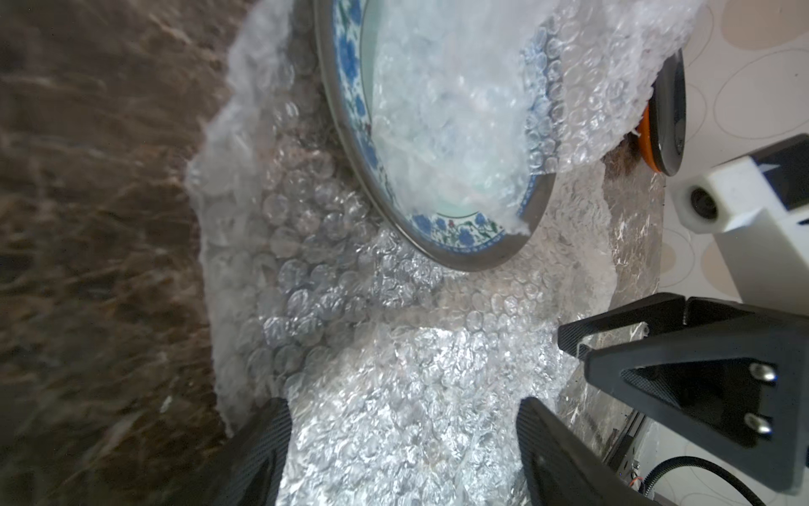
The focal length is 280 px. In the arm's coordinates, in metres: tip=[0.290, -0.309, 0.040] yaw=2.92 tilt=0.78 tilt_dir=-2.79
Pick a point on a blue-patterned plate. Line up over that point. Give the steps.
Blue-patterned plate: at (462, 239)
Spot straight below the gripper: (358, 379)
Offset right in the image ≈ 0.050 m
Offset up in the image ≈ 0.053 m
Image right, in the arm's axes = (cos(yaw), sin(yaw)) = (cos(2.92), sin(2.92)) = (-0.976, 0.220)
Image up, in the arm's axes = (-sin(yaw), cos(yaw)) = (-0.220, -0.976)
Move = offset right · image right + offset up · image up = 0.050 · (-0.976, 0.220) + 0.053 · (-0.220, -0.976) = (-0.060, -0.041) m
Goal = tip + move = (0.290, -0.309) + (-0.060, -0.041) = (0.230, -0.350) m
Distance to move = √((-0.060)² + (-0.041)²) = 0.073 m
Lined up before moving (within 0.02 m)? 0.073 ≥ 0.02, so no
